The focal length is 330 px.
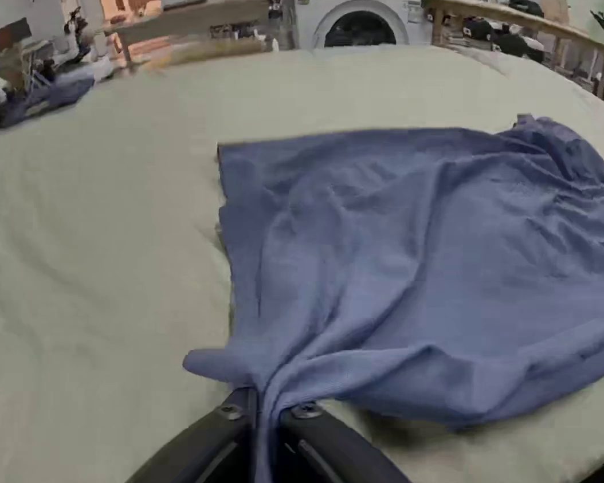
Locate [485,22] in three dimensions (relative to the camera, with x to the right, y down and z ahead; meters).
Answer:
(2.923, -3.323, 3.826)

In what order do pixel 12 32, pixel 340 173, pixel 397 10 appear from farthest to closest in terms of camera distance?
pixel 12 32, pixel 397 10, pixel 340 173

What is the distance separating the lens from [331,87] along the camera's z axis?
24.71 inches

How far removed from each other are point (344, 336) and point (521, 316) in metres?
0.16

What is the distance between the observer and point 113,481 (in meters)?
0.16

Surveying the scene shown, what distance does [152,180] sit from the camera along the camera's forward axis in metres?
0.40

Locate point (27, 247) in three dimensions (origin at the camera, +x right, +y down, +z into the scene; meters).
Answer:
(-0.347, 0.007, 0.316)

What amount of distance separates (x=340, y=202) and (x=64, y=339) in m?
0.30

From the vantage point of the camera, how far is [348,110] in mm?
536

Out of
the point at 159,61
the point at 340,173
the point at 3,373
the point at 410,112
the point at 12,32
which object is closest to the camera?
the point at 3,373

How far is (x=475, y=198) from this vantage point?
0.34m

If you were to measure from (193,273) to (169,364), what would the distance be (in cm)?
9.1

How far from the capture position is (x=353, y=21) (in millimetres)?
1274

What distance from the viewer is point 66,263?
298 millimetres

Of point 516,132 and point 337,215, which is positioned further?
point 516,132

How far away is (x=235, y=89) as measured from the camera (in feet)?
2.13

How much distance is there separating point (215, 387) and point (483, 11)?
1858 millimetres

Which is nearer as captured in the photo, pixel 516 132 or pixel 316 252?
pixel 316 252

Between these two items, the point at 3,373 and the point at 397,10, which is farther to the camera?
the point at 397,10

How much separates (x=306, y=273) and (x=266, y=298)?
40 millimetres

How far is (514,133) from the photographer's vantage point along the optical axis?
40.4cm

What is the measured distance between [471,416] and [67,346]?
1.012 ft

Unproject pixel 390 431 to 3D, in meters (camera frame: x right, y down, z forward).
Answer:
(0.062, 0.125, 0.190)
